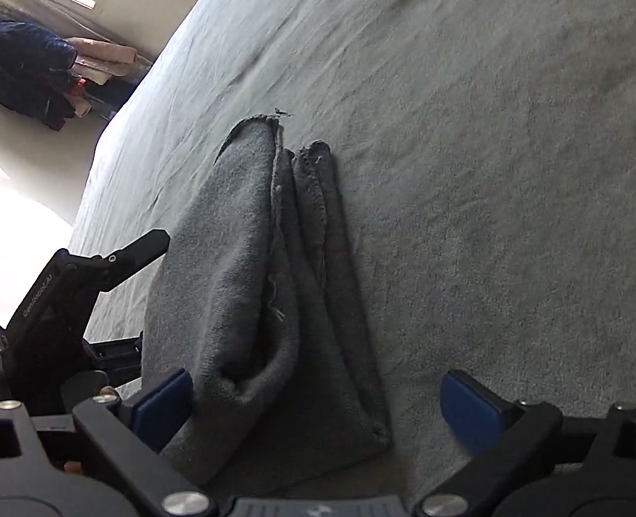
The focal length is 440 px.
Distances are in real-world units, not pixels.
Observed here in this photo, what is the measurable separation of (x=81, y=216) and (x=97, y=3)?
5.329 feet

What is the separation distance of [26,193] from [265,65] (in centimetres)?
229.5

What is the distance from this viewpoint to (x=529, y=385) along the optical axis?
0.121 metres

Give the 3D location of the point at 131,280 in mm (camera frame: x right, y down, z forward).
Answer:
(-243, 28, 542)

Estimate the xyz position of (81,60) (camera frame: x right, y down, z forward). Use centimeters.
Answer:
(-141.0, -119.4, 219.1)

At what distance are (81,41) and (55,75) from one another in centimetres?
27.2

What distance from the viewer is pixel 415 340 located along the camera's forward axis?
0.163 meters

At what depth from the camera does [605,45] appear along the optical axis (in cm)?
13.1

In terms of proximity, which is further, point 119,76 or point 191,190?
point 119,76

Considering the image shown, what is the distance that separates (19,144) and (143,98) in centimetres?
148.8

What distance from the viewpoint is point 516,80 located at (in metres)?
0.165

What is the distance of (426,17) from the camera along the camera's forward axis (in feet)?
0.781

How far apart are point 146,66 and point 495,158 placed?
281.8 centimetres

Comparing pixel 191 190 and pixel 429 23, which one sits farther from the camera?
pixel 191 190

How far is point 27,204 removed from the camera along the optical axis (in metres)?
2.055

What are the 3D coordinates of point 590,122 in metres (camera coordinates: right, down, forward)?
(0.097, -0.049, 0.131)

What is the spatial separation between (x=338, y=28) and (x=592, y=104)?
9.70 inches

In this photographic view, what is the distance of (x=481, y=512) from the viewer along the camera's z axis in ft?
0.177

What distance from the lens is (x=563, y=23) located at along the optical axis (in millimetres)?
151

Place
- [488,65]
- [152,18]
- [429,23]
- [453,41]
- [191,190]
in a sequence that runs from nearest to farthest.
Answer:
[488,65], [453,41], [429,23], [191,190], [152,18]

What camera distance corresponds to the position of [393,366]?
167mm

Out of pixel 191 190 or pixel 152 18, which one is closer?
pixel 191 190

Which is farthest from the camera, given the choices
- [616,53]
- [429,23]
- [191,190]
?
[191,190]
